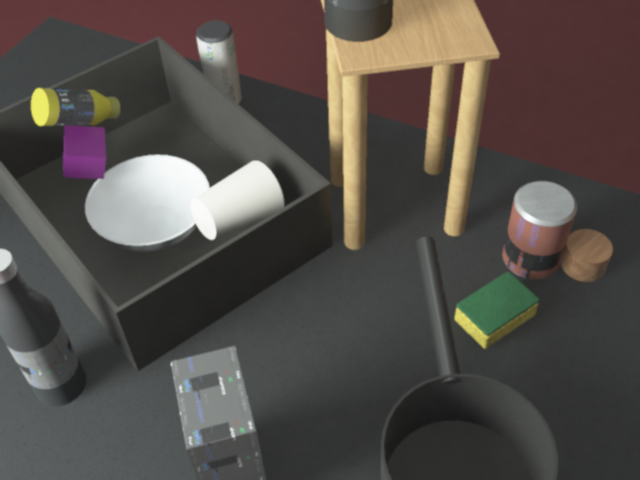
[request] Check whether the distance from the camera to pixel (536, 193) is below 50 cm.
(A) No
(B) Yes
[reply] A
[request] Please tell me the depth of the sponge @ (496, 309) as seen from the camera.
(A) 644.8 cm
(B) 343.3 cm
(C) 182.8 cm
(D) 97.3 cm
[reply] D
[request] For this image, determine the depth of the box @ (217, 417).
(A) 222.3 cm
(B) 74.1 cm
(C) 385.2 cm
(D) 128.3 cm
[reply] B
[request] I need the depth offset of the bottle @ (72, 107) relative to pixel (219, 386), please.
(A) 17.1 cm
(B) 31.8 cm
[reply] B
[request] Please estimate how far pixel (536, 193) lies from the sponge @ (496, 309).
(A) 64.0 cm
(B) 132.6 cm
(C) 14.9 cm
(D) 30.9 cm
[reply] C
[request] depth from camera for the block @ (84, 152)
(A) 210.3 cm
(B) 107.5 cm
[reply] B
